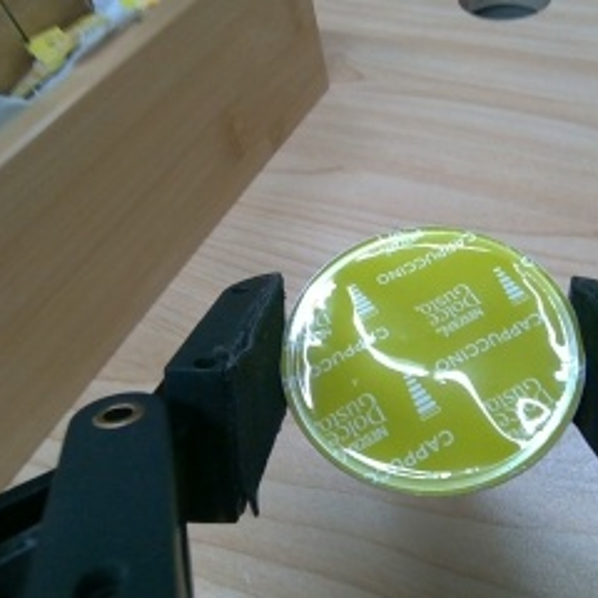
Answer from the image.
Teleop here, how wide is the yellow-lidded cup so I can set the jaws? ~4.4 cm
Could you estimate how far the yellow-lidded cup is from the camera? ~8.1 cm
